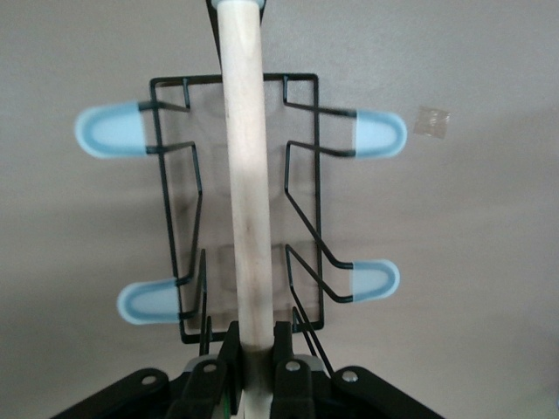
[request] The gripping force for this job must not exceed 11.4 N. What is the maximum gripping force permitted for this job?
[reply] 11.4 N
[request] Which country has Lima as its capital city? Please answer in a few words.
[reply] Peru
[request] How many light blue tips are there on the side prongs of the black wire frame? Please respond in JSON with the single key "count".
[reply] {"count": 4}
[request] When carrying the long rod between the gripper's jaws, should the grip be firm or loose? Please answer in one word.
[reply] Firm
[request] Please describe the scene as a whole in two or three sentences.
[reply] A black gripper at the bottom of the view is closed around a long, pale wooden rod that extends upward through the middle of the image. Behind the rod is a black wire frame whose bent prongs end in light blue coverings. The background is a plain, greyish surface with a small patch resembling tape on the right.
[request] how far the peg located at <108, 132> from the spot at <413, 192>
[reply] Roughly 26 centimetres
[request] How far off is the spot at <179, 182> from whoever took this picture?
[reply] Roughly 29 centimetres
